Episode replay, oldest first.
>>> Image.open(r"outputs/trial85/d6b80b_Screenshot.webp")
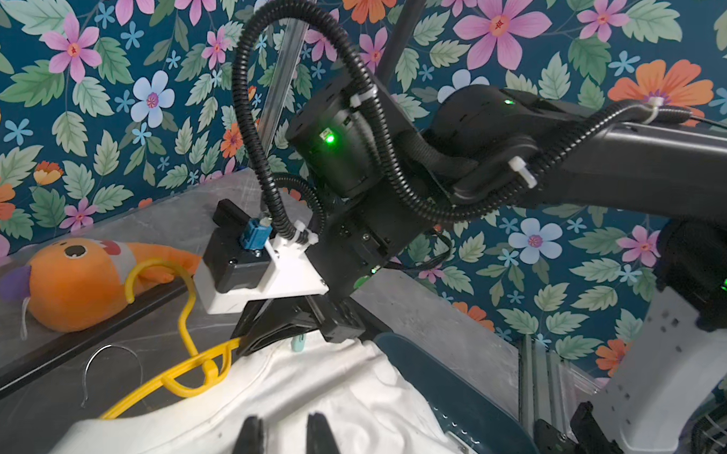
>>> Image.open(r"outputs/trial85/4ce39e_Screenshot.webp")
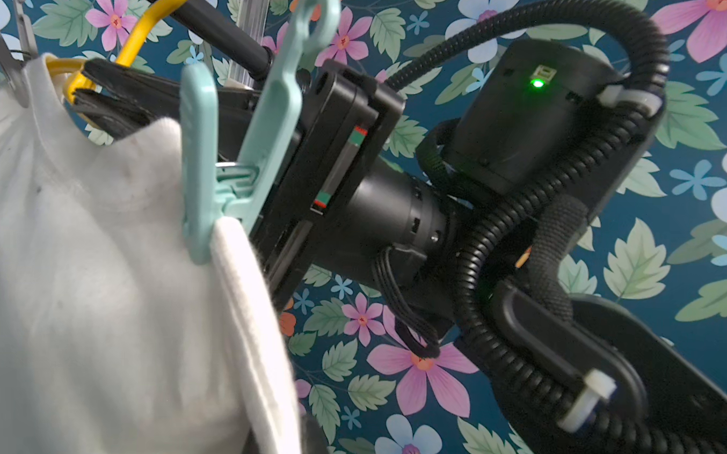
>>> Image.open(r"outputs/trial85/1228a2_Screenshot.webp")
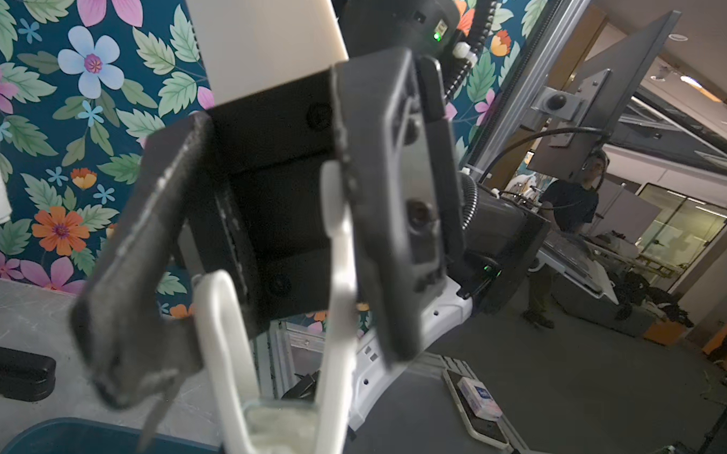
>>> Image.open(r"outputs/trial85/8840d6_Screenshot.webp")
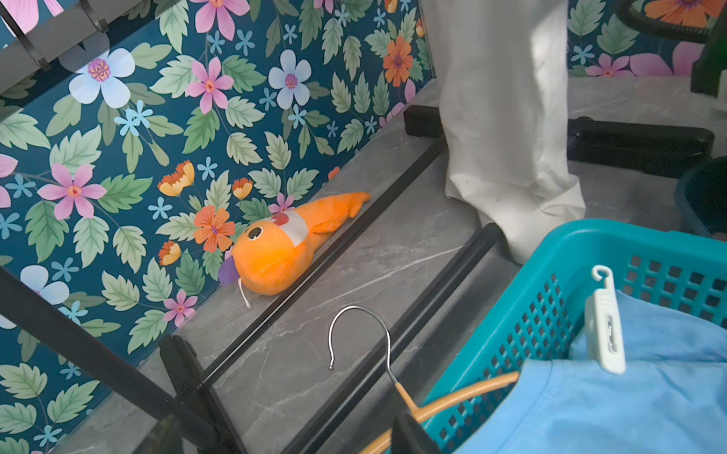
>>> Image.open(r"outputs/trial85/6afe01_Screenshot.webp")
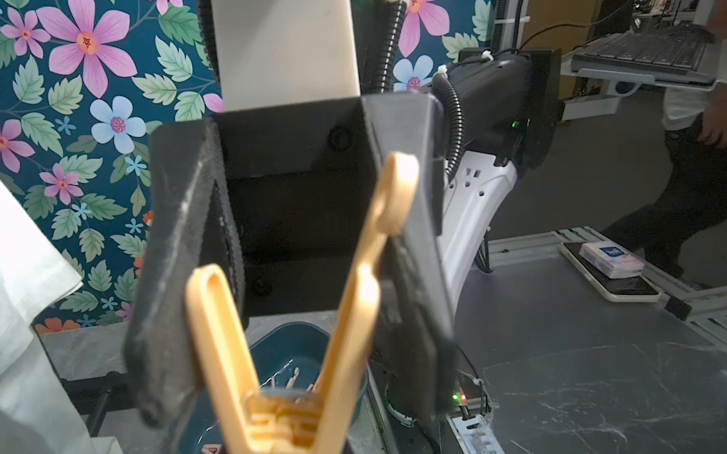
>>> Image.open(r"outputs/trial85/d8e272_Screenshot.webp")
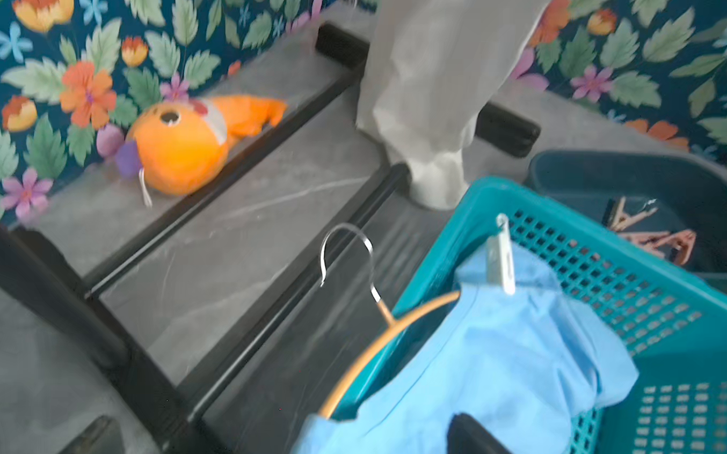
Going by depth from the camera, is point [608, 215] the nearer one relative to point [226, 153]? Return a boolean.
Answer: False
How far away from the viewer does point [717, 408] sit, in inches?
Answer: Maybe 13.2 in.
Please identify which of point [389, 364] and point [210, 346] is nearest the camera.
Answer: Point [389, 364], it seems.
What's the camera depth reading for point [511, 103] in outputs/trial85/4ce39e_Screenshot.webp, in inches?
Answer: Around 6.5 in.
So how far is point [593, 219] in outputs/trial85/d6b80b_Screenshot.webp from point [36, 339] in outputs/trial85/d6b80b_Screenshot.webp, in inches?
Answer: ~33.7 in
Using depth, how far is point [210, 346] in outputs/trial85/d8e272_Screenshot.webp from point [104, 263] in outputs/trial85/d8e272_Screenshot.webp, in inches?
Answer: Best guess: 6.0 in.
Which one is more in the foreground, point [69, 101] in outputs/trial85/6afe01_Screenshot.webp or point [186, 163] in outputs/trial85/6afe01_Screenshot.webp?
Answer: That's point [186, 163] in outputs/trial85/6afe01_Screenshot.webp.
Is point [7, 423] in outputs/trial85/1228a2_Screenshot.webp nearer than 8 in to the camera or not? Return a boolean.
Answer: False
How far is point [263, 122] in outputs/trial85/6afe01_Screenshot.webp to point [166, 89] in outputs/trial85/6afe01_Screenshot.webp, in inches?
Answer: It's about 21.0 in.
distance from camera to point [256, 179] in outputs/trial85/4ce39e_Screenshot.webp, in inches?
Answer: About 3.8 in.
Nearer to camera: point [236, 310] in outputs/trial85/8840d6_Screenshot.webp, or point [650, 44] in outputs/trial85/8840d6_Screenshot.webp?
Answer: Point [236, 310] in outputs/trial85/8840d6_Screenshot.webp is the nearer one.
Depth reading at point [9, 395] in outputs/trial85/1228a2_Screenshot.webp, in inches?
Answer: About 13.8 in from the camera.
